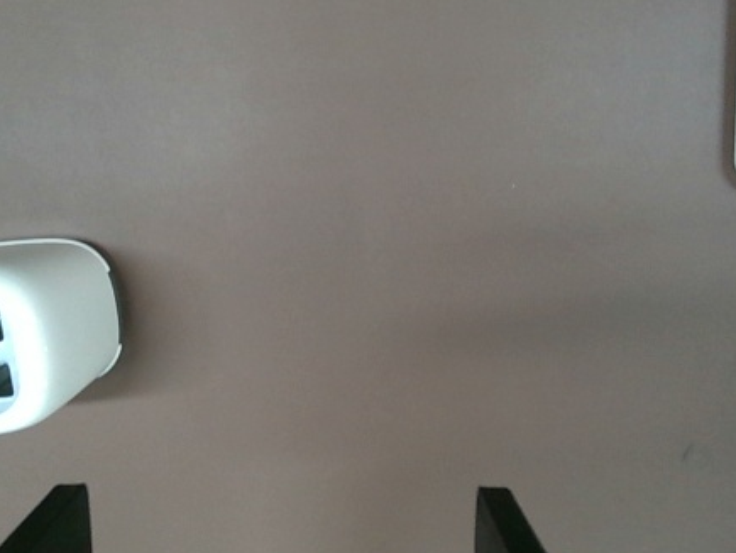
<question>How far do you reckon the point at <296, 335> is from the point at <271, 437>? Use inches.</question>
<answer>4.1 inches</answer>
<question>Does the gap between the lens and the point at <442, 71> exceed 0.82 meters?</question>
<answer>no</answer>
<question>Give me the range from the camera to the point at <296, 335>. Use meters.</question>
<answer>0.612 meters</answer>
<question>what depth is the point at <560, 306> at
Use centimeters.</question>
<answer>62.4 centimeters</answer>
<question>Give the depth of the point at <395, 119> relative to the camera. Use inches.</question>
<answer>23.2 inches</answer>
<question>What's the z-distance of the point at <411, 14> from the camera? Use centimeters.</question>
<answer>57.5 centimeters</answer>
